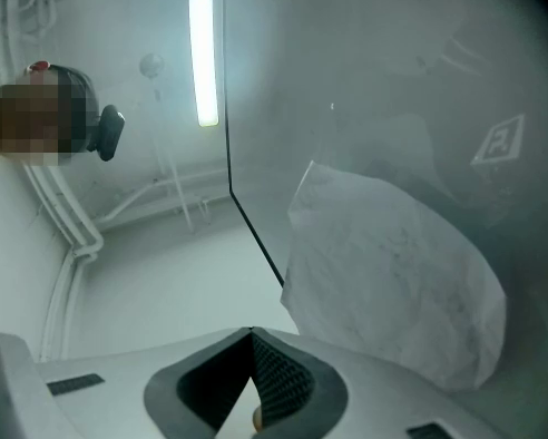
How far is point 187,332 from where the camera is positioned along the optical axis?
3.550ft

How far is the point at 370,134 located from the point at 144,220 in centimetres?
277.4

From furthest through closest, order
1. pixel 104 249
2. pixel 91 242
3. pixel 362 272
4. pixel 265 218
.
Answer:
pixel 104 249, pixel 91 242, pixel 265 218, pixel 362 272

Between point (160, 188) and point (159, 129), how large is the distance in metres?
0.76

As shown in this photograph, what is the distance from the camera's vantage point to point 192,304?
4.196ft

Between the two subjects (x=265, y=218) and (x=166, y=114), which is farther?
(x=166, y=114)

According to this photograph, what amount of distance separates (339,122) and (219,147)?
7.619 ft

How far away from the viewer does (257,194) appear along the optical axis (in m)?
0.35

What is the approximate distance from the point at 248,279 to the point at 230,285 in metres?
0.20

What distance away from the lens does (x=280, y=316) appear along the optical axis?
1.31 meters

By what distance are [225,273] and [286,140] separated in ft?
5.25

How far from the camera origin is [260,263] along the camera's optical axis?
1727 mm

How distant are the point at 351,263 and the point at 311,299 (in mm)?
103

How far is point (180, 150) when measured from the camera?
6.238ft

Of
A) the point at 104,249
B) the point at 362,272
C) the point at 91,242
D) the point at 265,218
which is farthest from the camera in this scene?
the point at 104,249

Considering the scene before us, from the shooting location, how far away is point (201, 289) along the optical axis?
55.68 inches

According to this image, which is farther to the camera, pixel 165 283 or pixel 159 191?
pixel 159 191

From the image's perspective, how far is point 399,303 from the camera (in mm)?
96

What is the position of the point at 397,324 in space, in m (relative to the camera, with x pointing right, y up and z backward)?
(0.095, -0.074, -0.099)

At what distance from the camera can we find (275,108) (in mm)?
214

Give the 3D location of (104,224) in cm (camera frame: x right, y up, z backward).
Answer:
(-225.1, 0.8, -159.4)

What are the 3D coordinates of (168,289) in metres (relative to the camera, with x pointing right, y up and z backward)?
(-1.018, -0.666, -1.348)

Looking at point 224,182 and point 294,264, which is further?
point 224,182
